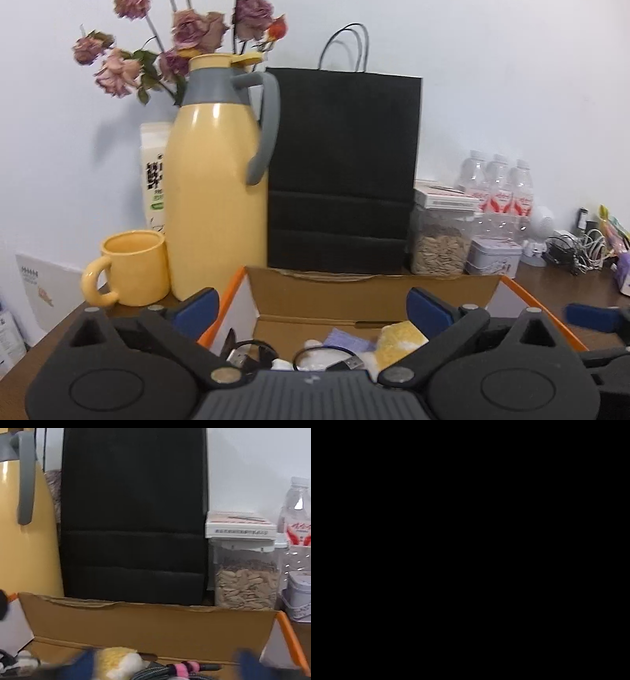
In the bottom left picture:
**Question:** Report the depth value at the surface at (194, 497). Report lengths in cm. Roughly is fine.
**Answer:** 42 cm

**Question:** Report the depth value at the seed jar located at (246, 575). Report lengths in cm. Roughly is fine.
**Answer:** 41 cm

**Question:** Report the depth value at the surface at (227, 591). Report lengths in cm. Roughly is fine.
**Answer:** 43 cm

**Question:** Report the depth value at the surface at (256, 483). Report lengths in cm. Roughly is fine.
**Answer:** 51 cm

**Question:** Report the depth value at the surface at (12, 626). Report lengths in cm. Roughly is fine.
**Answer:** 33 cm

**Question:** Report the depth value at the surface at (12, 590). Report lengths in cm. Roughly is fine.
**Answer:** 38 cm

